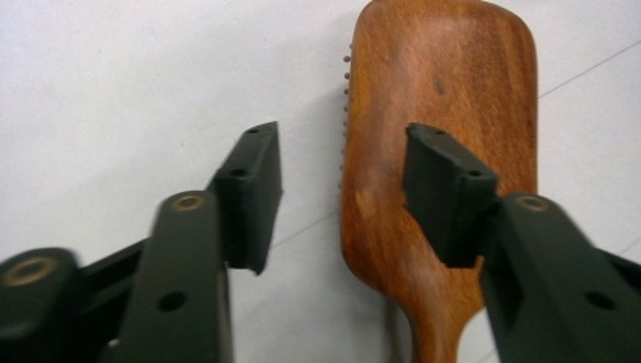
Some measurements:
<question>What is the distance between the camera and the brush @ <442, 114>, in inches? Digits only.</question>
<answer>5.3</answer>
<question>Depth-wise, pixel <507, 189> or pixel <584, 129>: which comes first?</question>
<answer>pixel <507, 189></answer>
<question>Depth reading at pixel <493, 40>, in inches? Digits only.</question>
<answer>5.5</answer>
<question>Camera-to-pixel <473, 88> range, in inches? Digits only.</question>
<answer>5.4</answer>
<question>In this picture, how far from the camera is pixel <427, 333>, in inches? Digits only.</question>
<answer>4.7</answer>
